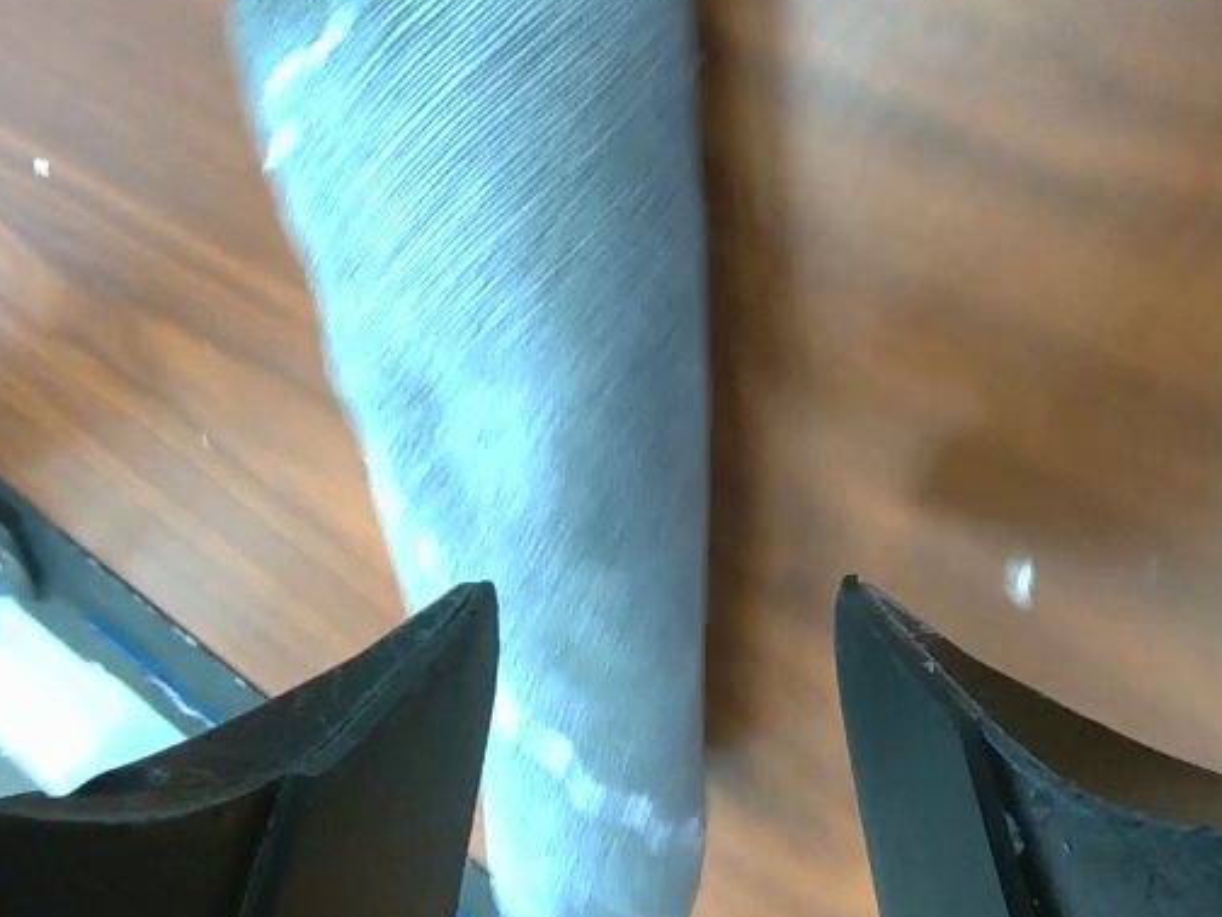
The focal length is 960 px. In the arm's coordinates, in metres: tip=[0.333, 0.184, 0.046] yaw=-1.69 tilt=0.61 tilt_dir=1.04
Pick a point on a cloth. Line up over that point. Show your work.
Cloth: at (466, 57)
Spot straight below the gripper: (780, 471)
Error right in the image ≈ -0.029 m
Error up in the image ≈ 0.075 m
Image right, in the arm's axes = (cos(yaw), sin(yaw)) = (cos(-1.69), sin(-1.69)) = (-0.119, -0.993)
Image up, in the arm's axes = (-sin(yaw), cos(yaw)) = (0.993, -0.119)
Move = error right × image right + error up × image up = -0.029 × (-0.119, -0.993) + 0.075 × (0.993, -0.119) = (0.078, 0.020) m
Goal = tip + move = (0.333, 0.184) + (0.078, 0.020) = (0.411, 0.204) m
Length of the move = √(0.078² + 0.020²) = 0.081 m
Lined up to begin with (within 0.02 m)? 0.081 ≥ 0.02, so no
